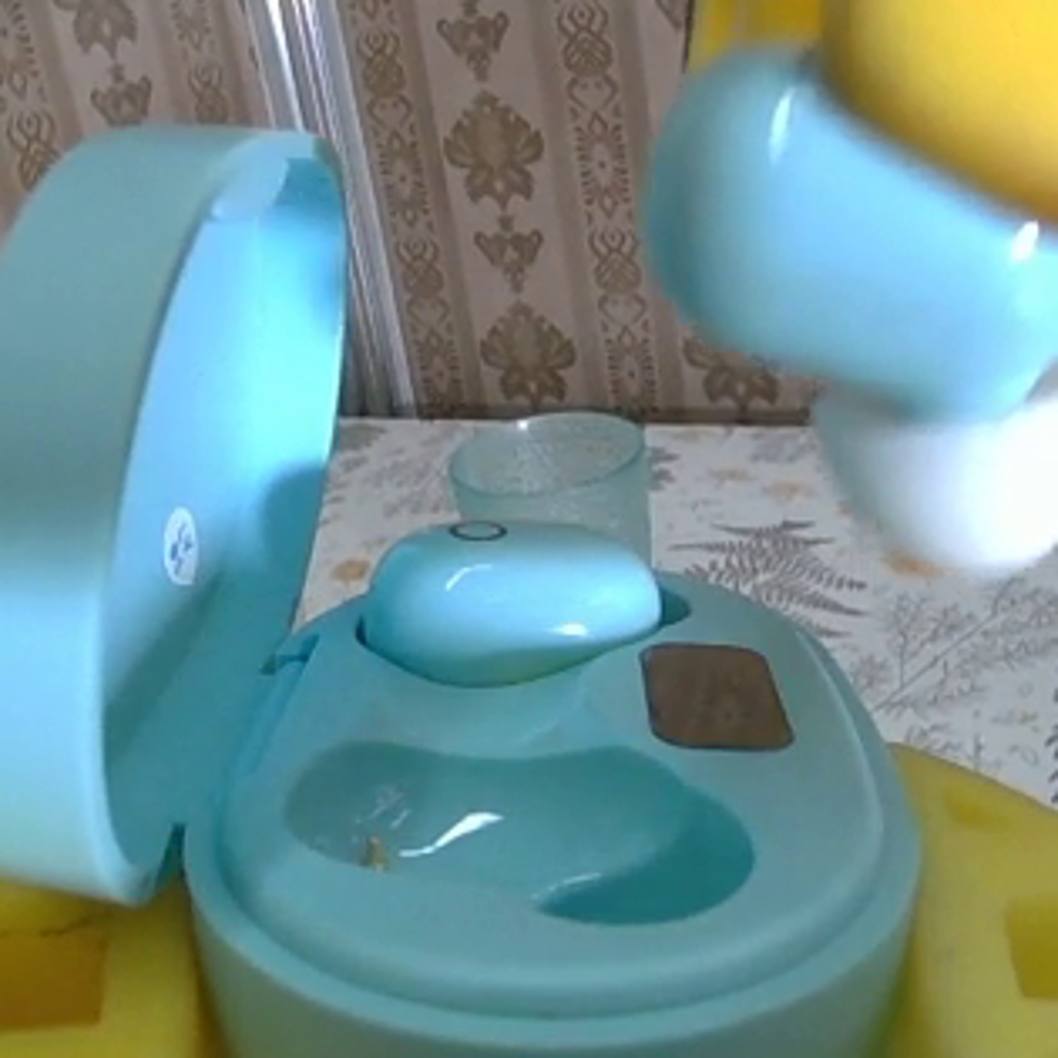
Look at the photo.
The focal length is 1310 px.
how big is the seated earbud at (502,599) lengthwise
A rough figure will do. 21mm.
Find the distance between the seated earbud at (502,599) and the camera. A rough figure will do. 85mm.
